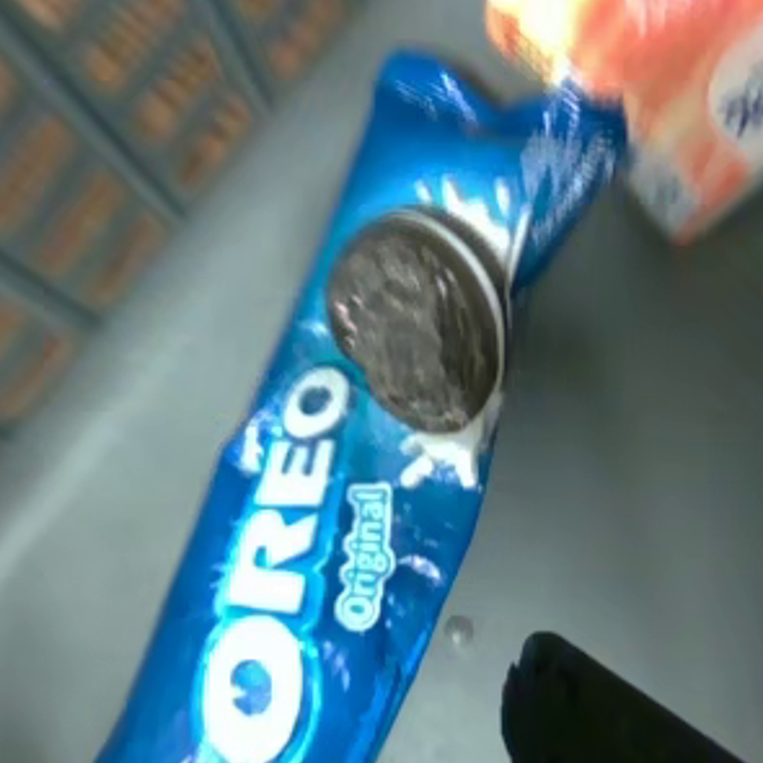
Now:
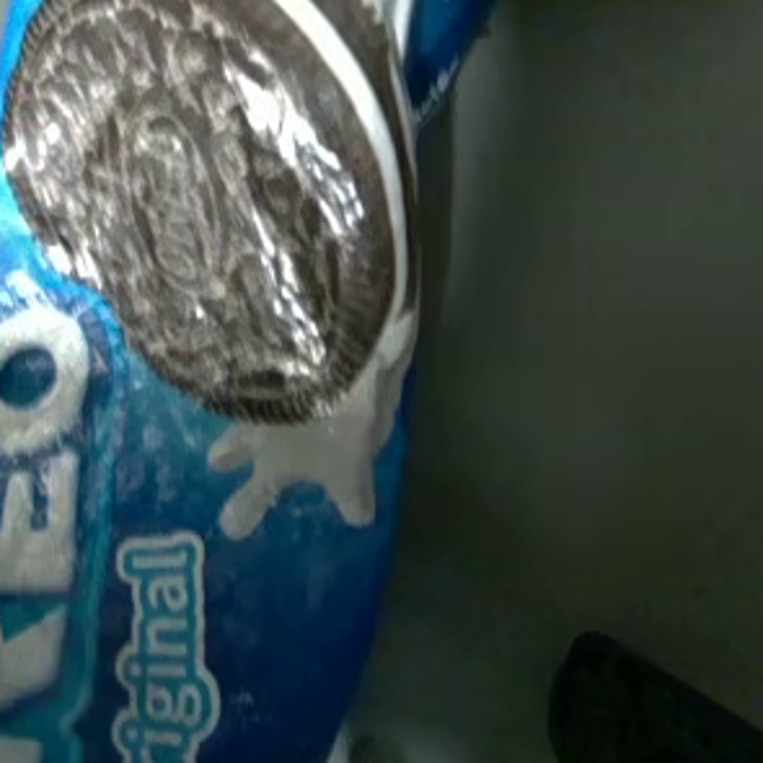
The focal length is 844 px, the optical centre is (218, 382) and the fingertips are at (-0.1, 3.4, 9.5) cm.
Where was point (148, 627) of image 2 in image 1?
[362, 526]
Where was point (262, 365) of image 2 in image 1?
[433, 407]
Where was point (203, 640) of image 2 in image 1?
[389, 533]
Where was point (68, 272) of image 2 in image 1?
[346, 356]
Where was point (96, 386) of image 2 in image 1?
[349, 409]
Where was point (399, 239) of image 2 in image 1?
[501, 357]
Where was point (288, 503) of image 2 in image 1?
[436, 472]
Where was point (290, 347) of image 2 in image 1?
[449, 403]
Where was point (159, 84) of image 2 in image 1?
[405, 280]
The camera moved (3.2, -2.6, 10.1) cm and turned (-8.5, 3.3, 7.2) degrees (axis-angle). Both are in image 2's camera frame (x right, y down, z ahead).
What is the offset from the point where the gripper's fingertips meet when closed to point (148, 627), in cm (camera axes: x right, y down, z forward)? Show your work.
Same point in image 1: (362, 526)
Lens distortion: small
Without the rotation = (362, 526) rotated by (8.5, -3.3, -7.2) degrees = (320, 383)
Parallax in y = 383 - 627 = -244 px
Pixels from centre = 383 - 382 = 1 px
Depth = (focal length × move down - pixels from centre × move ahead) / parallax = (844 × (-2.6) - 1 × 10.1) / (-244) = (-2194.4 - 10.1) / (-244) = -2204.5 / (-244) = 9.0 cm
Right of the camera = (x - centre x) × depth / focal length = (148 - 218) × 9.0 / 844 = -0.7 cm
Down from the camera = (y - centre y) × depth / focal length = (627 - 382) × 9.0 / 844 = 2.6 cm
From the fingertips = (right, down, depth) - fingertips = (-0.7, 2.6, 9.0) - (-0.1, 3.4, 9.5) = (-0.6, -0.8, -0.5) cm
Is that point where the fingertips would close? yes
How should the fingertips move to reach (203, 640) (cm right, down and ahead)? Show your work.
Same point in image 1: (389, 533)
Lens distortion: small
Without the rotation = (389, 533) rotated by (8.5, -3.3, -7.2) degrees = (346, 387)
Parallax in y = 387 - 640 = -253 px
Pixels from centre = 387 - 382 = 5 px
Depth = (focal length × move down - pixels from centre × move ahead) / parallax = (844 × (-2.6) - 5 × 10.1) / (-253) = (-2194.4 - 50.5) / (-253) = -2244.9 / (-253) = 8.9 cm
Right of the camera = (x - centre x) × depth / focal length = (203 - 218) × 8.9 / 844 = -0.2 cm
Down from the camera = (y - centre y) × depth / focal length = (640 - 382) × 8.9 / 844 = 2.7 cm
From the fingertips = (right, down, depth) - fingertips = (-0.2, 2.7, 8.9) - (-0.1, 3.4, 9.5) = (-0.1, -0.7, -0.6) cm
Is that point where the fingertips would close? yes
